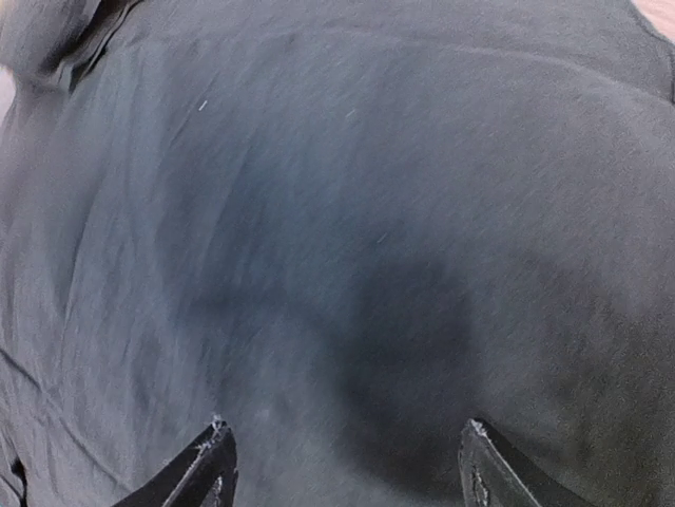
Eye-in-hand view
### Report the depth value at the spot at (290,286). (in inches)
approx. 5.5 inches

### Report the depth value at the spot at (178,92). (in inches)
approx. 7.1 inches

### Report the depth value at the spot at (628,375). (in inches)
approx. 3.8 inches

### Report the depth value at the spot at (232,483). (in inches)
approx. 3.4 inches

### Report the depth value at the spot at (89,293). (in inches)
approx. 6.9 inches

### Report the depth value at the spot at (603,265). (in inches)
approx. 4.3 inches

